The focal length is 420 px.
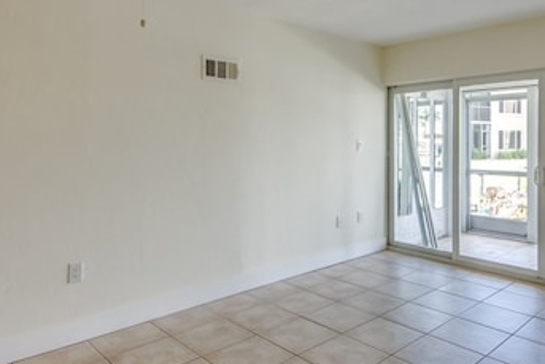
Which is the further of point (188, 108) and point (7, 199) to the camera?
point (188, 108)

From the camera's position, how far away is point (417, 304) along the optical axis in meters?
3.60

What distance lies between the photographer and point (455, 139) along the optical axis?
467cm

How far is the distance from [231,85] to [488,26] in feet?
8.86

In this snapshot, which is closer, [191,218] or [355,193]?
[191,218]

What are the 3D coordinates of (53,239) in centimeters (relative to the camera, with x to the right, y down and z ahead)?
(-147, 37, 312)

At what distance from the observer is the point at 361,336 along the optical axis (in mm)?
3098

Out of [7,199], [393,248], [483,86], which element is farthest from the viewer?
[393,248]

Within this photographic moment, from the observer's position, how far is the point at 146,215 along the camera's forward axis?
3.50 m

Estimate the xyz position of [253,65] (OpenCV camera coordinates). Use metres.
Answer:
(-0.16, -1.12, 4.00)

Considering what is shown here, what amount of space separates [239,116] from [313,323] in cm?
191

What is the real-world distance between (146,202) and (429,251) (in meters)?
3.31

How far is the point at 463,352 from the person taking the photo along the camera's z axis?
2.78 m

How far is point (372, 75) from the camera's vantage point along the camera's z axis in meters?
5.11

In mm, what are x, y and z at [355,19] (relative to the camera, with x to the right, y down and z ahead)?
(841, -1627, 4045)

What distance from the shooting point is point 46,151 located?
305 centimetres

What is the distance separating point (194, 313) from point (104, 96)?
1864 mm

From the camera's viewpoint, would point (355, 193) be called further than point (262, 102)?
Yes

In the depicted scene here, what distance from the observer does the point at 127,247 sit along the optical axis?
343 cm

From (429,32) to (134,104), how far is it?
316cm

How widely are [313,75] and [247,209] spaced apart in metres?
1.62

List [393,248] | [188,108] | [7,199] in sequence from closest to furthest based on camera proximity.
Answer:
1. [7,199]
2. [188,108]
3. [393,248]

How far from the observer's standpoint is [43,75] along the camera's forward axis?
3.00 m
